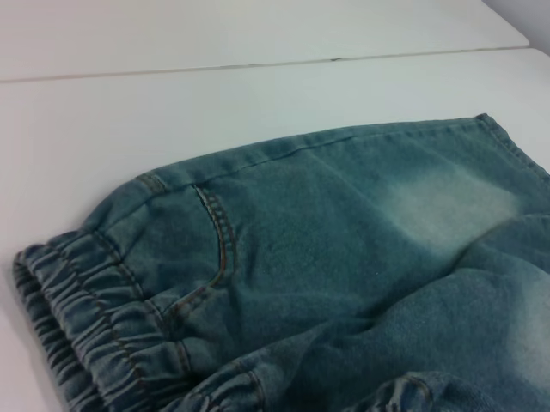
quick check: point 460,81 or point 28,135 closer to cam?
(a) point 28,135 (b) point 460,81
(a)
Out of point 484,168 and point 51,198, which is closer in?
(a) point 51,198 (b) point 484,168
(a)
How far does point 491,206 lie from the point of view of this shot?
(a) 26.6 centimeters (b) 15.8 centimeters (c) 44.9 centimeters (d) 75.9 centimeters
(c)
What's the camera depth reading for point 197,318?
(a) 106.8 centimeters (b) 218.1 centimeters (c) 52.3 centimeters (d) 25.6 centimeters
(d)
